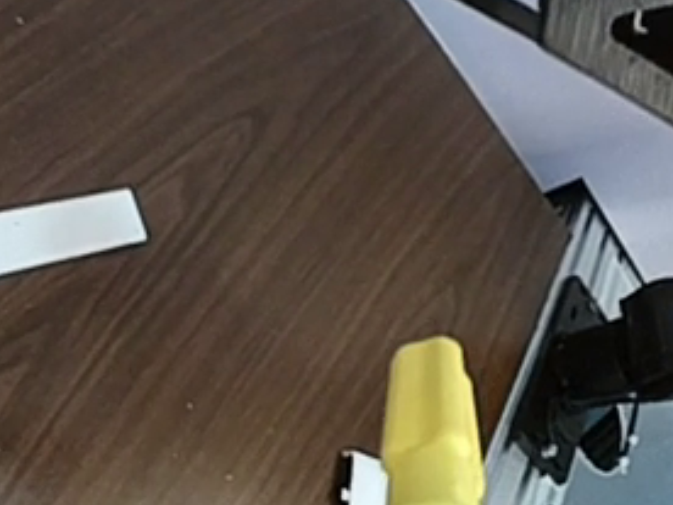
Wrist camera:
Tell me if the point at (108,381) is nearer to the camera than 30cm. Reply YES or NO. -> NO
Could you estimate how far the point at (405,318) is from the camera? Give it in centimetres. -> Around 55.0cm.
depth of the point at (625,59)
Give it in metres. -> Somewhere near 0.165m.
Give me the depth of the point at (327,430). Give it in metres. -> Around 0.468m.
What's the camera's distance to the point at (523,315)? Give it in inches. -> It's 25.7in away.
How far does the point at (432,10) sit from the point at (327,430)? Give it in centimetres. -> Best guess: 42.3cm.
